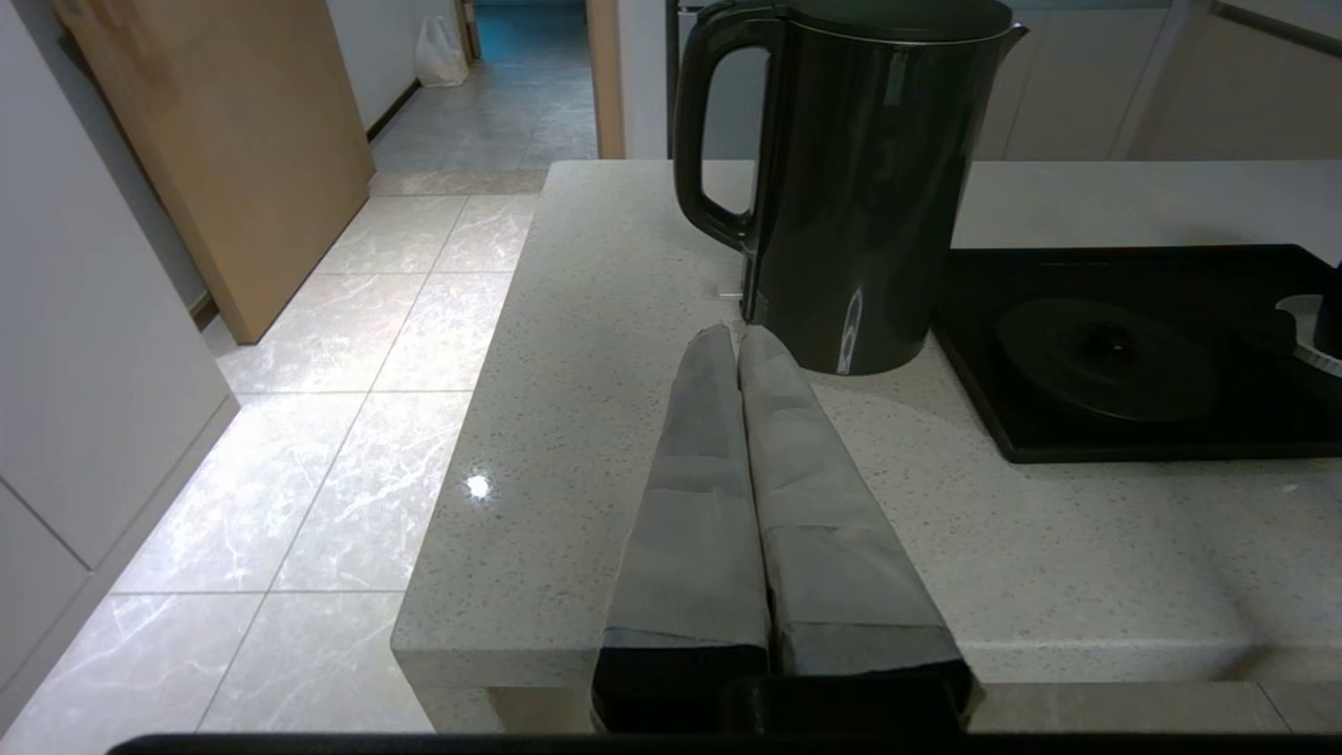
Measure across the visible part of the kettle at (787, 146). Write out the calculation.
True size ≈ 18.4 cm
Endpoints: (675, 110), (959, 203)
Size in the image = √((959 − 675)² + (203 − 110)²) = 299 px
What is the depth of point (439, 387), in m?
1.841
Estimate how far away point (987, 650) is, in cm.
32.6
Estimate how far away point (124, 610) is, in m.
1.332
